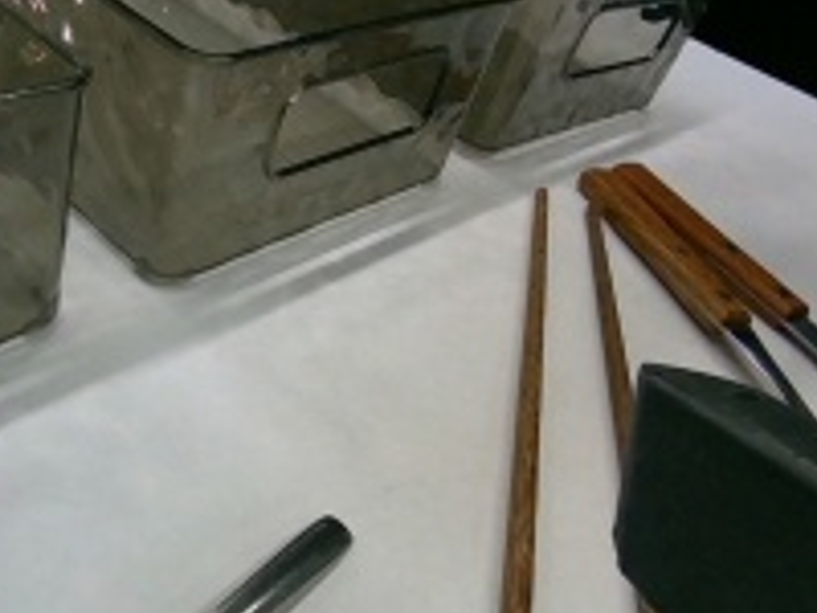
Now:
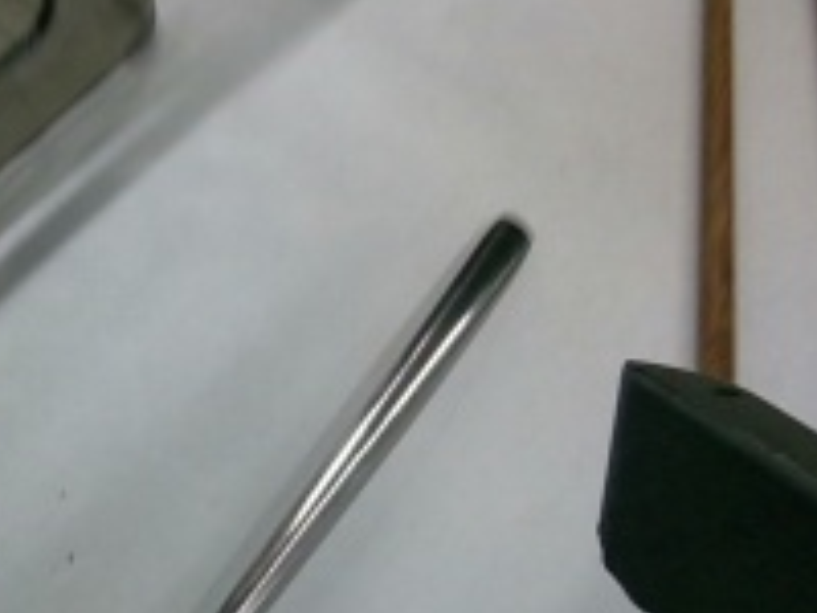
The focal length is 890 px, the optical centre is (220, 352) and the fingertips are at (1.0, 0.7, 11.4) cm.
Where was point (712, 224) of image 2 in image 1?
[515, 554]
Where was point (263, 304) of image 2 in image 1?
[90, 550]
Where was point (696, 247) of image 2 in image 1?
[500, 573]
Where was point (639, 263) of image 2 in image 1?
[447, 577]
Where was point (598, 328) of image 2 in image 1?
out of view
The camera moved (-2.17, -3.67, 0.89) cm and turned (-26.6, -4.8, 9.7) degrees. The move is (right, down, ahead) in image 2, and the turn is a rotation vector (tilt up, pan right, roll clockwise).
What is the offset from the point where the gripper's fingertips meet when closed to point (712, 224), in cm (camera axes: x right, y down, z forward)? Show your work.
In image 1: (515, 554)
Lens distortion: small
Without the rotation = (515, 554) rotated by (26.6, 4.8, -9.7) degrees = (602, 72)
Parallax in y = 72 − 224 = -152 px
Pixels from centre = 72 − 352 = -280 px
Depth = (focal length × move down − pixels from centre × move ahead) ÷ parallax = (890 × (-3.67) − (-280) × 0.89) ÷ (-152) = (-3266.3 − (-249.2)) ÷ (-152) = -3017.1 ÷ (-152) = 19.8 cm
Right of the camera = (x − centre x) × depth ÷ focal length = (712 − 220) × 19.8 ÷ 890 = 10.9 cm
Down from the camera = (y − centre y) × depth ÷ focal length = (224 − 352) × 19.8 ÷ 890 = -2.8 cm
Offset = (right, down, depth) − fingertips = (10.9, -2.8, 19.8) − (1.0, 0.7, 11.4) = (9.9, -3.5, 8.4) cm
Between the fingers? no
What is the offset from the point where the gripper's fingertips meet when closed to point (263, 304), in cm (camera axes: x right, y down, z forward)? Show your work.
In image 1: (90, 550)
Lens distortion: small
Without the rotation = (90, 550) rotated by (26.6, 4.8, -9.7) degrees = (166, 144)
Parallax in y = 144 − 304 = -160 px
Pixels from centre = 144 − 352 = -208 px
Depth = (focal length × move down − pixels from centre × move ahead) ÷ parallax = (890 × (-3.67) − (-208) × 0.89) ÷ (-160) = (-3266.3 − (-185.12)) ÷ (-160) = -3081.18 ÷ (-160) = 19.3 cm
Right of the camera = (x − centre x) × depth ÷ focal length = (263 − 220) × 19.3 ÷ 890 = 0.9 cm
Down from the camera = (y − centre y) × depth ÷ focal length = (304 − 352) × 19.3 ÷ 890 = -1.0 cm
Offset = (right, down, depth) − fingertips = (0.9, -1.0, 19.3) − (1.0, 0.7, 11.4) = (-0.1, -1.7, 7.9) cm
Between the fingers? no
